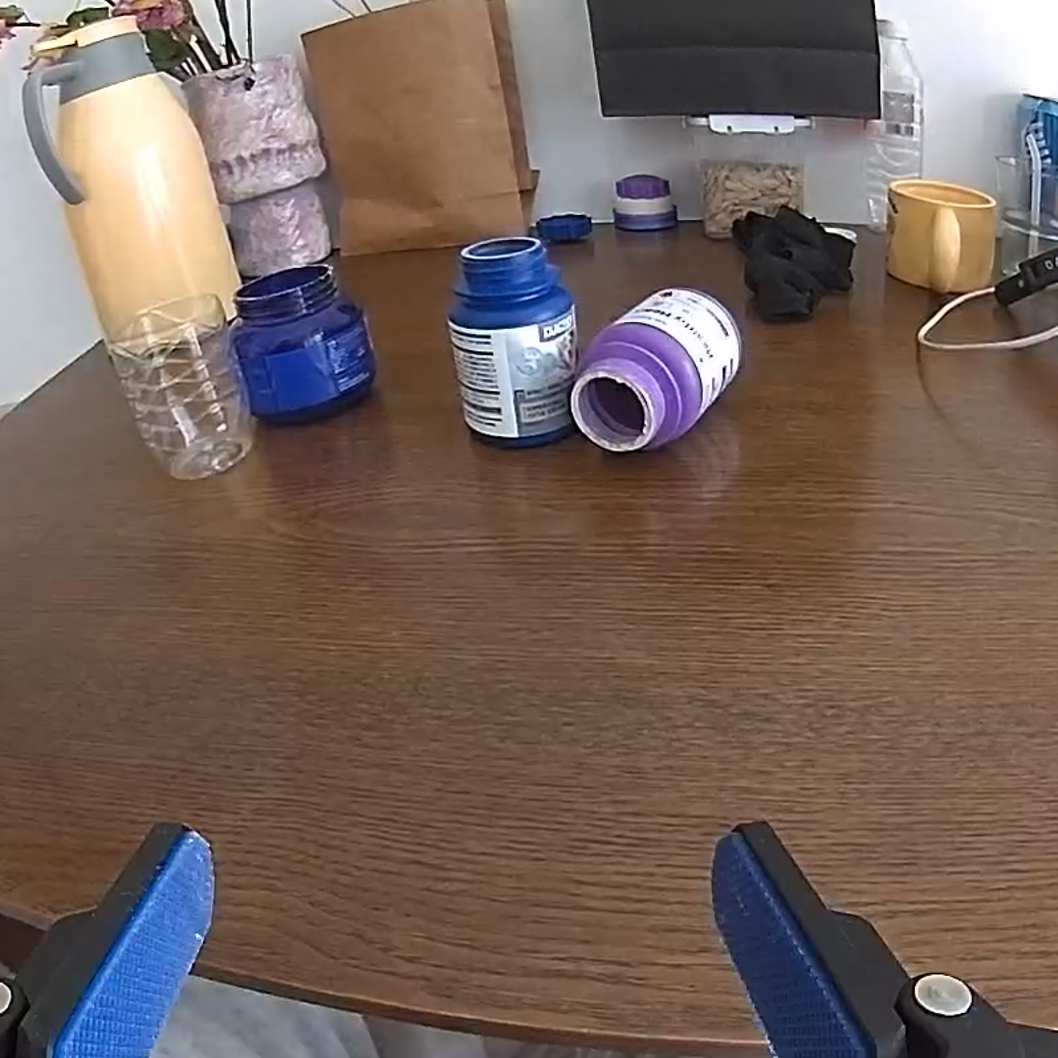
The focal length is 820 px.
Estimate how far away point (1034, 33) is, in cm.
50.2
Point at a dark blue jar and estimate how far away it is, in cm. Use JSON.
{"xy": [302, 345], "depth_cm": 44.8}
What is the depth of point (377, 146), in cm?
73.5
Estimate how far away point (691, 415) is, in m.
0.368
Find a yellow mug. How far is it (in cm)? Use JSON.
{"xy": [943, 231], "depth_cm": 48.4}
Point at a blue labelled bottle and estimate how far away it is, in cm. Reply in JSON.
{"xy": [509, 321], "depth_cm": 37.1}
